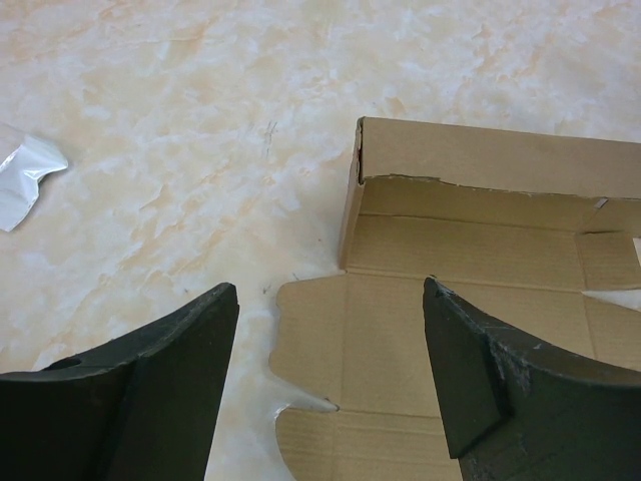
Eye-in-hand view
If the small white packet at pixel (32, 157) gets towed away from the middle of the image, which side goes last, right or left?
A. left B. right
B
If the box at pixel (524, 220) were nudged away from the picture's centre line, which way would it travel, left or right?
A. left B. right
B
